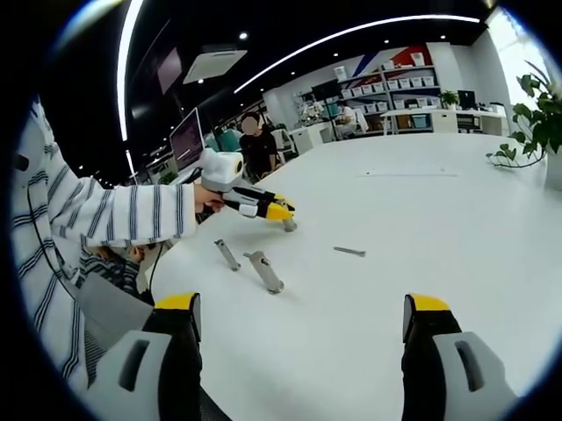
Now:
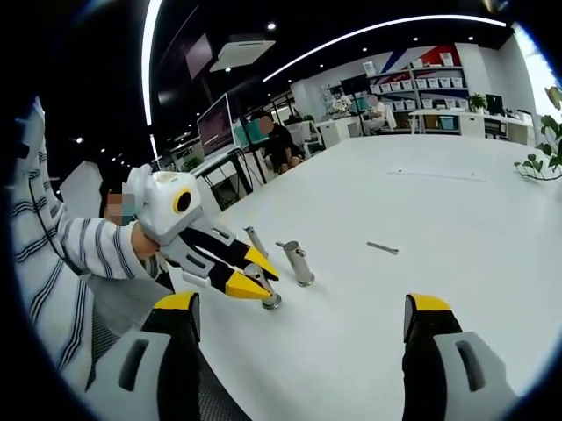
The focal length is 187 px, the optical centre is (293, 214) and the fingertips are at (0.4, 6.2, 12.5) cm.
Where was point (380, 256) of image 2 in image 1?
[348, 259]
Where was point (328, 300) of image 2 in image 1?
[299, 306]
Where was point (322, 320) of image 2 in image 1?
[293, 325]
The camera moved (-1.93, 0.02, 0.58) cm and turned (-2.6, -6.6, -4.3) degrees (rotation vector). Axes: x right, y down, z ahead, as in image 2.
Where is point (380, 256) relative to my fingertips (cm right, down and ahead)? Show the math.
Same point in image 1: (348, 259)
Lens distortion: too large to triangulate
Depth: about 23.6 cm
Right of the camera: about 12.2 cm
Down from the camera: about 5.8 cm
Offset = (right, down, depth) - fingertips = (12.2, 5.8, 23.6) - (0.4, 6.2, 12.5) = (11.8, -0.4, 11.1) cm
If I closed now, would that point be between the fingertips? no
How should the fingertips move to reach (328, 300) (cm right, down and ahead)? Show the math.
Same point in image 1: (299, 306)
Lens distortion: too large to triangulate
Depth: about 20.5 cm
Right of the camera: about 4.3 cm
Down from the camera: about 10.3 cm
Offset = (right, down, depth) - fingertips = (4.3, 10.3, 20.5) - (0.4, 6.2, 12.5) = (3.9, 4.1, 8.0) cm
If I closed now, would that point be between the fingertips? no
